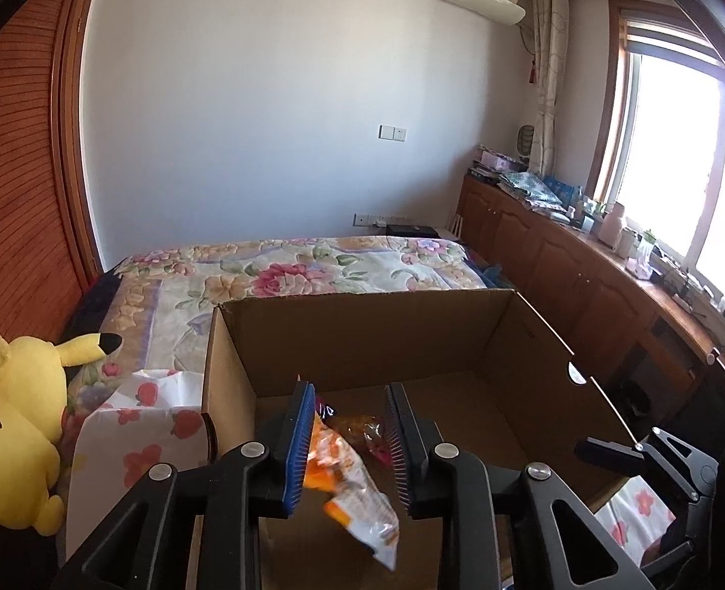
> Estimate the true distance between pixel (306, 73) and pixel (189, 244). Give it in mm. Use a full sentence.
distance from pixel (306, 73) to pixel (189, 244) is roughly 1178 mm
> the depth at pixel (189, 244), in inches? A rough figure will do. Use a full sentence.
The camera sees pixel (189, 244) at a depth of 64 in.
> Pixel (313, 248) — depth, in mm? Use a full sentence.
The z-distance from the camera to pixel (313, 248) is 1085 mm.
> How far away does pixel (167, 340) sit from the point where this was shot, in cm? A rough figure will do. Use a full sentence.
The distance from the camera to pixel (167, 340) is 60 cm.
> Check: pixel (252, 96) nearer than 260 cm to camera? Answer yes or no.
yes
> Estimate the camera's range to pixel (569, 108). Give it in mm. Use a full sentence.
The range from the camera to pixel (569, 108) is 1209 mm.
